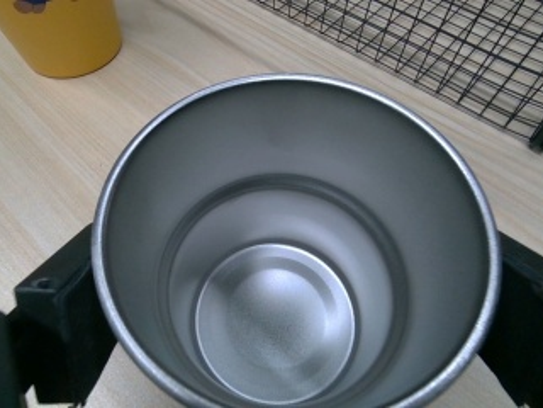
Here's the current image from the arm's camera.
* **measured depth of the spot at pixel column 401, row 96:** 21.1 cm
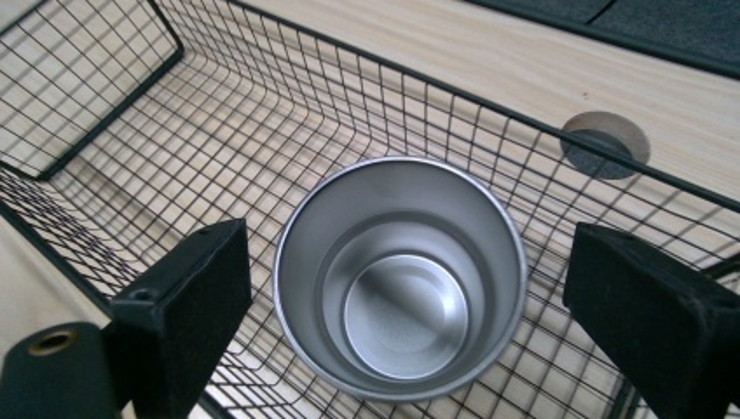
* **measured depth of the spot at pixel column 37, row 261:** 23.8 cm
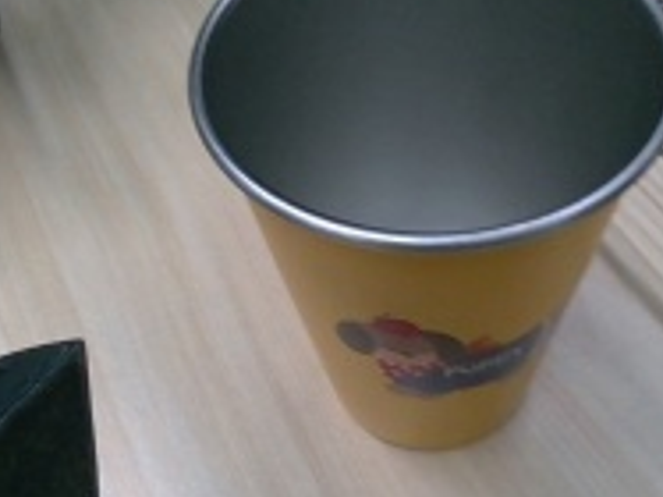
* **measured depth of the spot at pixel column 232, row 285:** 25.0 cm
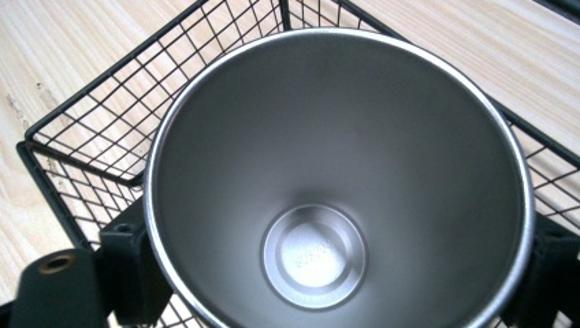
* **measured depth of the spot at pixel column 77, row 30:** 25.1 cm
